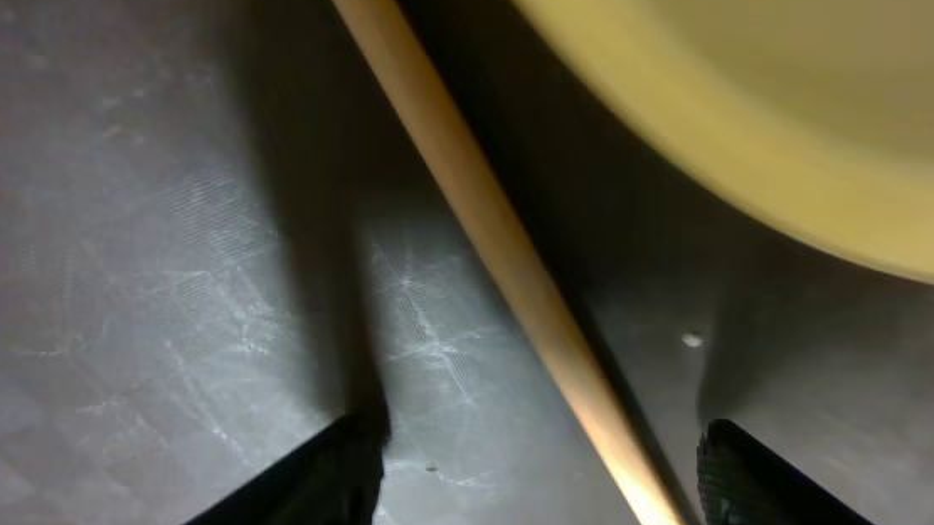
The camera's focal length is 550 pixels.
Operator: Should the hand be moved left or right to match up with the yellow plate at (x=842, y=76)? Use a full sentence.
Robot: The side of the gripper that the yellow plate at (x=842, y=76) is on is the right.
